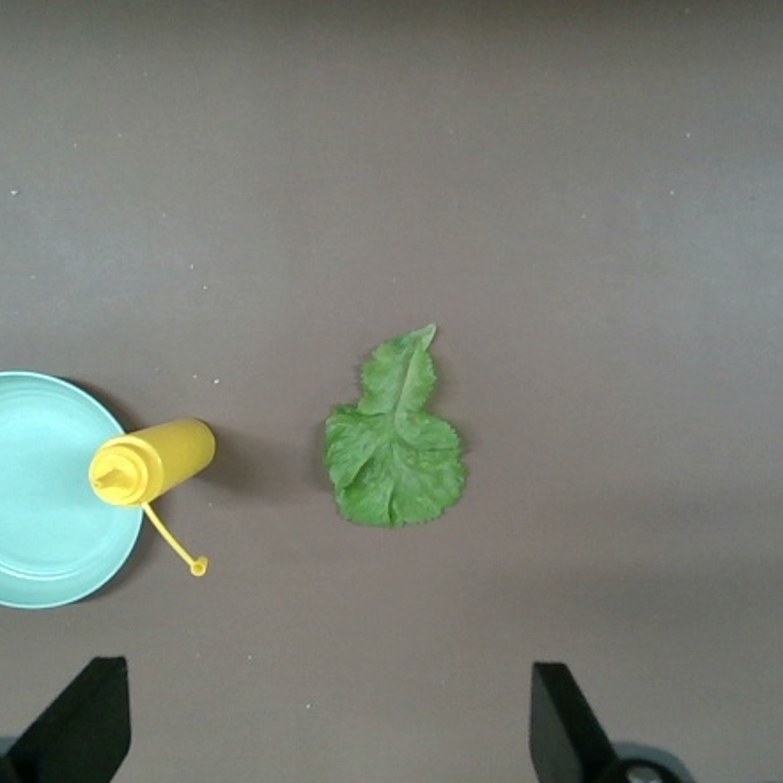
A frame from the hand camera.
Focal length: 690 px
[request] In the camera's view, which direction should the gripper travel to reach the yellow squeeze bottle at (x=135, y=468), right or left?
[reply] left
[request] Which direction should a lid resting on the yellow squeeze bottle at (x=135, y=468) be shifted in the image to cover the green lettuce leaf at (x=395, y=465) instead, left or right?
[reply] right
